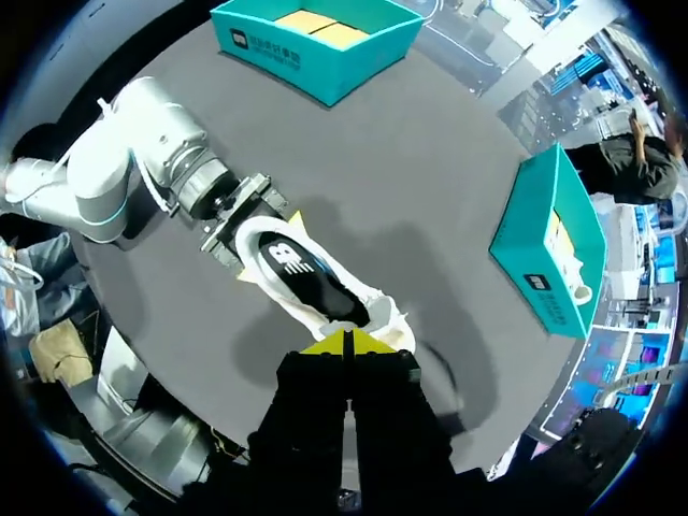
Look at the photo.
Question: How far from the camera would you say point (345, 190) is in cm? A rough figure will do. Say it as you would aloud.
Answer: Thirty-six centimetres

Question: How far back from the lens is point (384, 151) in cm? A rough figure will do. Say it as you would aloud.
Answer: Thirty-seven centimetres

Question: Give me the depth of point (240, 315). [cm] A rough figure will do. Say it as you would aloud.
Answer: Thirty-one centimetres

Question: What's the camera's distance to point (260, 161) in cm? A rough figure will do. Say it as you would aloud.
Answer: Thirty-four centimetres

Question: Can you estimate how far point (357, 94) is from point (280, 63) in cm? A rough figure will do. Say it as you would aloud.
Answer: Seventeen centimetres

Question: distance from camera to point (481, 269) in cm? A rough figure will do. Say it as you would aloud.
Answer: Thirty-nine centimetres

